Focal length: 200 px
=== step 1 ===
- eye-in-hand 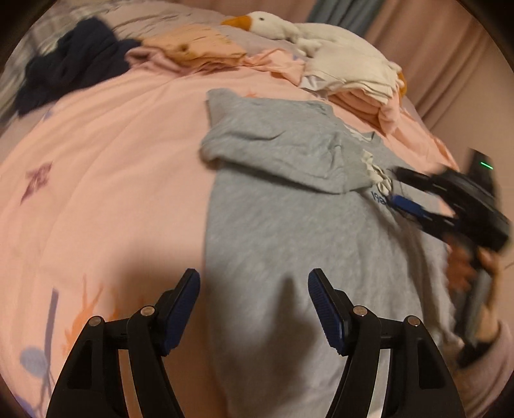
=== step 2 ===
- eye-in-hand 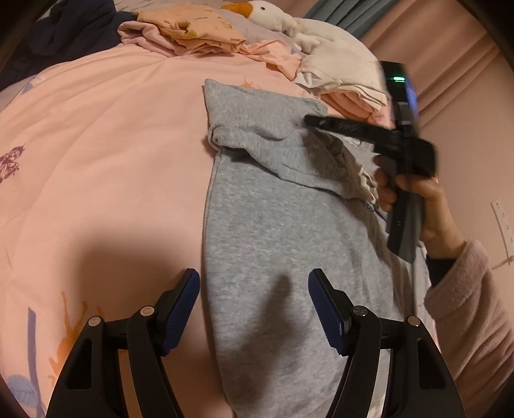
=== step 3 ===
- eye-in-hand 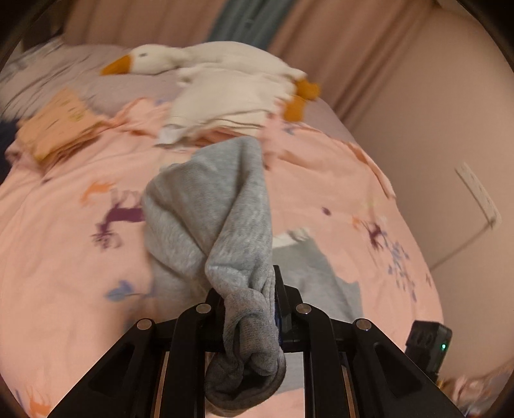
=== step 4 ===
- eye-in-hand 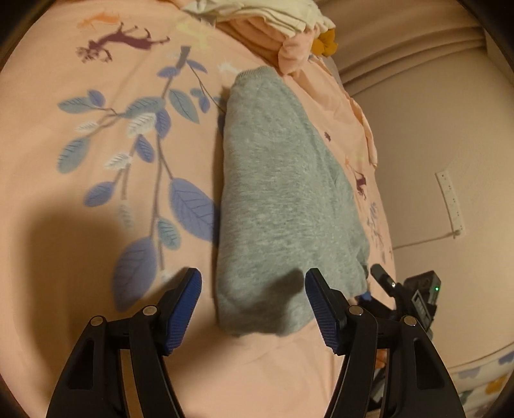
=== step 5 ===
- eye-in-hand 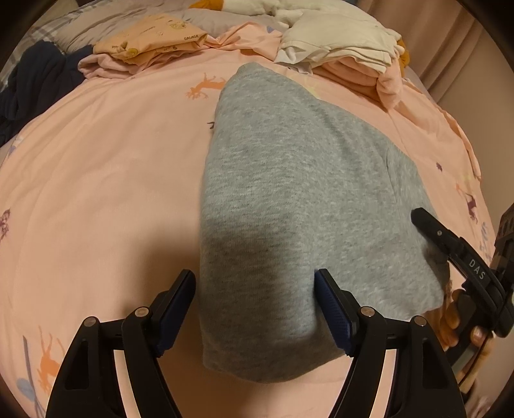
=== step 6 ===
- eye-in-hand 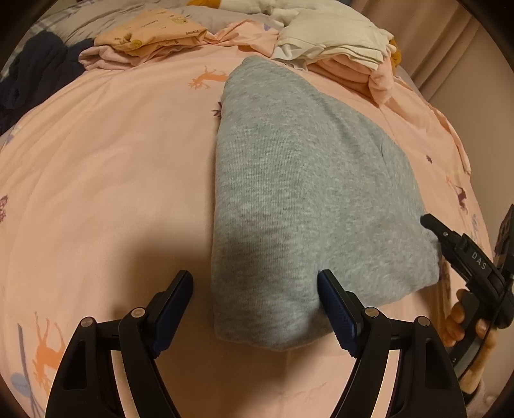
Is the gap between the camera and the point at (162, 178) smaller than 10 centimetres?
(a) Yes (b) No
b
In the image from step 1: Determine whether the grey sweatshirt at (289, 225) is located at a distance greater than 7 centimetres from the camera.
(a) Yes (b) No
a
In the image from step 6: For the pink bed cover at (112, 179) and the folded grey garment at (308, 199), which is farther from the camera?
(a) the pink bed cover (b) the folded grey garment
a
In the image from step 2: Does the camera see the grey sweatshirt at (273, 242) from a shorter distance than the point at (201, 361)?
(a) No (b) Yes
a
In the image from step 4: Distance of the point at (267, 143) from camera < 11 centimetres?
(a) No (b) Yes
a
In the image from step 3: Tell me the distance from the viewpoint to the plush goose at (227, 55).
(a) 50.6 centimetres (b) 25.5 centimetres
a
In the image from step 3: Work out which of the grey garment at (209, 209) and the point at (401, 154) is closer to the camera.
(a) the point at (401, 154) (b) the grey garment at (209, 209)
b
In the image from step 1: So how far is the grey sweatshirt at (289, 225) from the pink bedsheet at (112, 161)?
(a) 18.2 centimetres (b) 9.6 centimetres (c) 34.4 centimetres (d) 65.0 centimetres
a
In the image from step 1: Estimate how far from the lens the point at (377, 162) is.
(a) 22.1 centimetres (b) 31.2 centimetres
b
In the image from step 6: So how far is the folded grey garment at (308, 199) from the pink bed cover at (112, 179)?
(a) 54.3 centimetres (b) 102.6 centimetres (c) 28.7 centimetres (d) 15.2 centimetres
d
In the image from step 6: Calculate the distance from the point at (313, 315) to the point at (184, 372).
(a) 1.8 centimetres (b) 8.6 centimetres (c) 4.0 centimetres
b
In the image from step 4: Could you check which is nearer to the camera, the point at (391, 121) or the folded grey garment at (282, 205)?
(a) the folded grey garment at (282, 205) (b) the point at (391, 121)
a
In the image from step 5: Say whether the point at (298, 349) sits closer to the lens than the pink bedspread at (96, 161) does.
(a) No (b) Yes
b
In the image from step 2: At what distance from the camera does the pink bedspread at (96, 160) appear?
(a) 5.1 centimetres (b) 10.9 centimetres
b
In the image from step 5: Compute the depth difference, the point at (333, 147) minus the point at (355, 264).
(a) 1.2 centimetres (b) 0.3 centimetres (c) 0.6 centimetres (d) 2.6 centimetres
d
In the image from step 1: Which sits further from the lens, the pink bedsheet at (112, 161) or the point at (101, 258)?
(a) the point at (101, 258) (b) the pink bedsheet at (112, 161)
b
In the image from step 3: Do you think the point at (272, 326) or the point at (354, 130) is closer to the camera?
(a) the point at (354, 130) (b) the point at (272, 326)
b
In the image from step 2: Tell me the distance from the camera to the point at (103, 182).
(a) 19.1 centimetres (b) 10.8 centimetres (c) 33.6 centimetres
b
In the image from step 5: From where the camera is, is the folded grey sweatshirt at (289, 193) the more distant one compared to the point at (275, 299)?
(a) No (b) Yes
b
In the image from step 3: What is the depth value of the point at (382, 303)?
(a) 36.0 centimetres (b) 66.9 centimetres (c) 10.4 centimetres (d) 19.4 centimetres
a
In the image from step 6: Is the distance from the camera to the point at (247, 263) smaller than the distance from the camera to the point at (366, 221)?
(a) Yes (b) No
a
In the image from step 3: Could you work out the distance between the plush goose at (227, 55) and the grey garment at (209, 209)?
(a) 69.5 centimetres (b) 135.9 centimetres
a
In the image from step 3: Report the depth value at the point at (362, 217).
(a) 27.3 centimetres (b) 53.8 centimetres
b
